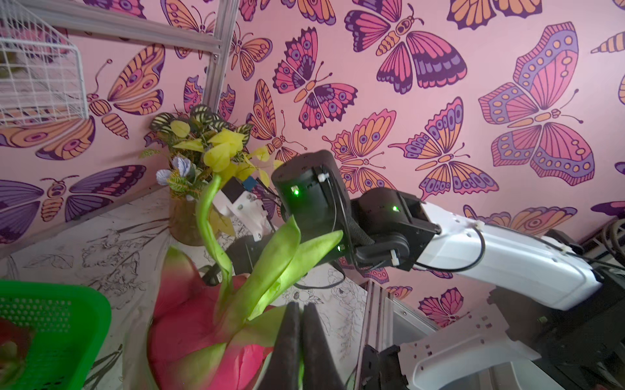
Would you say the spot at <536, 290> or the spot at <272, 74> is farther from the camera? Answer in a sentence.

I think the spot at <272, 74>.

Relative to the camera, is the spot at <417, 344> nearer than the spot at <550, 365>?

No

What depth does the camera see the spot at <258, 211> at? Answer in a sentence.

It's roughly 301 mm from the lens.

From where the camera sits, does the spot at <539, 247> lie nearer than the spot at <118, 343>?

Yes

In the actual world, the spot at <550, 365> is how far from the spot at <118, 343>? Tell me briefly.

Around 640 mm.

